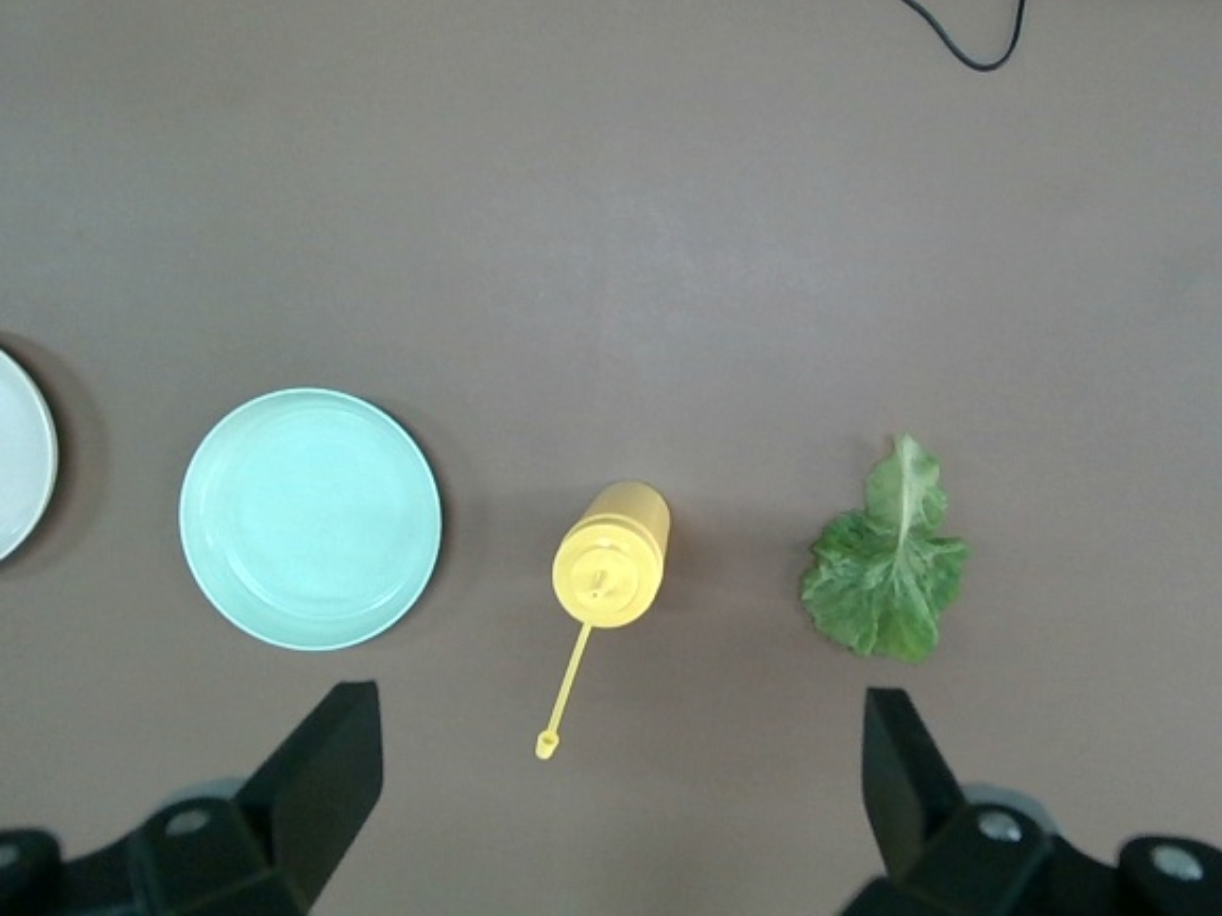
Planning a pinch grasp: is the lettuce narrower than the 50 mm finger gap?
no
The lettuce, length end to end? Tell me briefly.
158 mm.
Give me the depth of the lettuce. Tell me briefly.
About 614 mm from the camera.
